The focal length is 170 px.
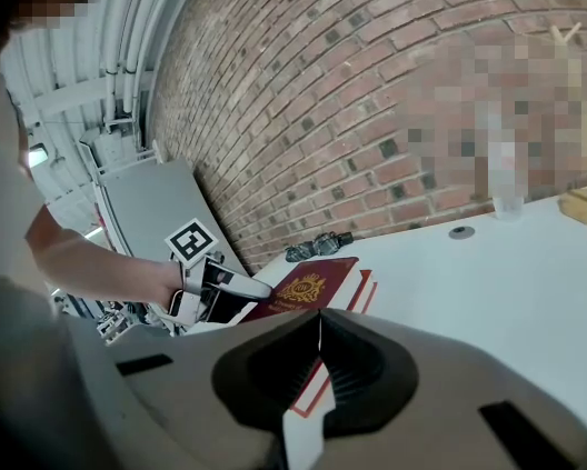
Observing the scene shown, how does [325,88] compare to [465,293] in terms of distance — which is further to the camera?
[325,88]

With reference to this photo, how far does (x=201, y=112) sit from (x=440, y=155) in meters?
1.067

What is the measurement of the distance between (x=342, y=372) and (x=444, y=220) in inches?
18.26

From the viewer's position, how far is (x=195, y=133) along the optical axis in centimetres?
86.2

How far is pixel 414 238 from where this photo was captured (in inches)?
13.95

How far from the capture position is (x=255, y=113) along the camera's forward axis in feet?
1.792

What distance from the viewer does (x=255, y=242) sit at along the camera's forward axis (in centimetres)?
97.3

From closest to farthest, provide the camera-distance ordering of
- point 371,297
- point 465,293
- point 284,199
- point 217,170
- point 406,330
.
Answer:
point 406,330 → point 465,293 → point 371,297 → point 284,199 → point 217,170

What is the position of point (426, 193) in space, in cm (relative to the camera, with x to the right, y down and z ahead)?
(33.5, -10.4, 33.9)

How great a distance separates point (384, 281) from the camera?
29.5 centimetres

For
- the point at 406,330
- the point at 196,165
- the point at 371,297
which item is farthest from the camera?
the point at 196,165

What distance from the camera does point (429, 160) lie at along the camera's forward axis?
0.299 m

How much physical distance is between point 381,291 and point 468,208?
31.9 centimetres

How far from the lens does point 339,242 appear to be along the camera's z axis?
53.1cm

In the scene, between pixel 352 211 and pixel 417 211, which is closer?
pixel 417 211

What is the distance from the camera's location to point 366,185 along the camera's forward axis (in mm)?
433

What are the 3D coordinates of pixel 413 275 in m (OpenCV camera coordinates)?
(0.219, 0.078, 0.261)

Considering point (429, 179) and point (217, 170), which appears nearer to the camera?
point (429, 179)

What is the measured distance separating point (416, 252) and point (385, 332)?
12.90 inches

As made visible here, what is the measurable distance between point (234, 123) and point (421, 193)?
75.7 cm

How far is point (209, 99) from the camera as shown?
657 millimetres

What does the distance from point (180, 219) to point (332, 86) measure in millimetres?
963

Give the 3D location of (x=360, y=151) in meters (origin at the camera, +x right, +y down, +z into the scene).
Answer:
(0.176, -0.226, 0.397)
